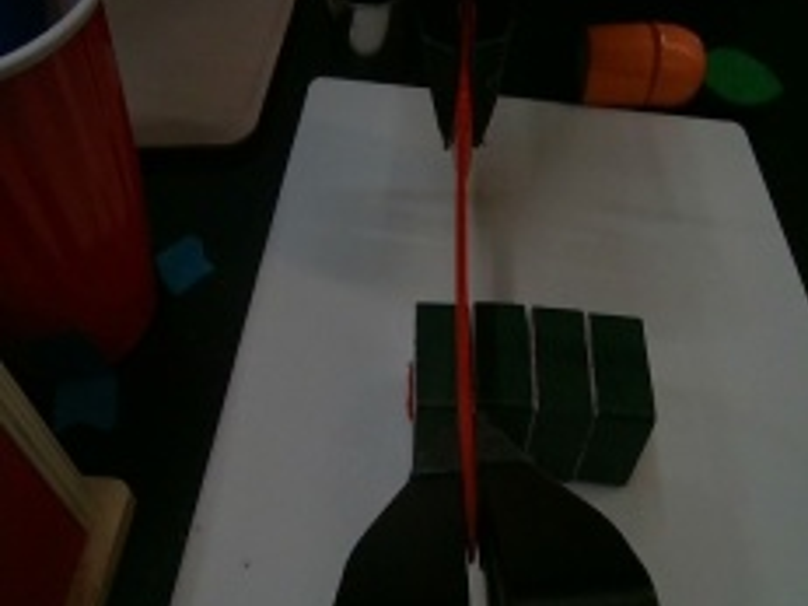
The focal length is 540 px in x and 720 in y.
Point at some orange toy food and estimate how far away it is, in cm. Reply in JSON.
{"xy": [641, 61], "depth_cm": 33.3}
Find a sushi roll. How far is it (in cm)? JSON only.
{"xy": [529, 390], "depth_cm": 18.0}
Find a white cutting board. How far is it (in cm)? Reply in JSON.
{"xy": [739, 551], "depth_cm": 20.3}
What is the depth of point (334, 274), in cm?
26.0
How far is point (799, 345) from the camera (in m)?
0.26
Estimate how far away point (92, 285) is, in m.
0.20
